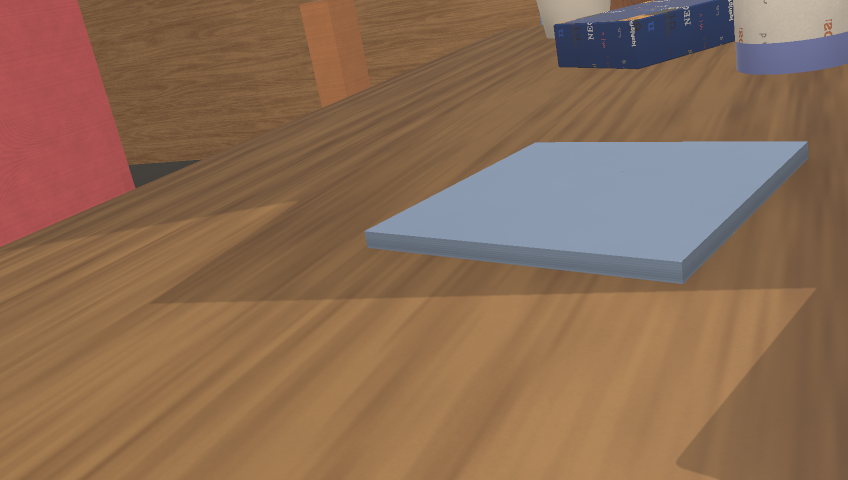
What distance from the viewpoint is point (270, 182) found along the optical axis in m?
0.358

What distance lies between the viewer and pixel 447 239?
0.734 ft

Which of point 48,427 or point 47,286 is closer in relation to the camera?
point 48,427

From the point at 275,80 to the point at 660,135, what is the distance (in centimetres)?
449.8

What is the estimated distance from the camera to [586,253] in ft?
0.641

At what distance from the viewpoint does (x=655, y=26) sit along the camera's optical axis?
18.30 inches

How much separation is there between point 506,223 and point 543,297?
43 mm

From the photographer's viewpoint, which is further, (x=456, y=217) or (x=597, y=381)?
(x=456, y=217)

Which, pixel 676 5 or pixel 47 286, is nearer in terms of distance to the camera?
pixel 47 286

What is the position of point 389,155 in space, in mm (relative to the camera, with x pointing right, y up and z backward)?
(-16, 39, -367)

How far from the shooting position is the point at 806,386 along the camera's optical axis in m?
0.135

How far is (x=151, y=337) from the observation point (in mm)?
209

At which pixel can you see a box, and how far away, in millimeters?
(644, 34), 462 millimeters

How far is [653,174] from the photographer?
24.6 cm

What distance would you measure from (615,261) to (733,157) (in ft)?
0.271

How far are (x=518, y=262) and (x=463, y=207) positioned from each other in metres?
0.044

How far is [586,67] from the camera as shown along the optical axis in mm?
505

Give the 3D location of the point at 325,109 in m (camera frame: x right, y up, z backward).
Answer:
(-0.067, 0.089, -0.540)
